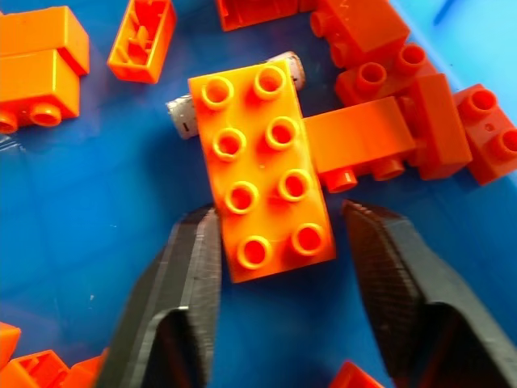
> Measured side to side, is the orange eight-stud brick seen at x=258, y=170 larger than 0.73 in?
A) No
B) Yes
B) Yes
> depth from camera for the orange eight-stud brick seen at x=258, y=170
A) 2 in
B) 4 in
B) 4 in
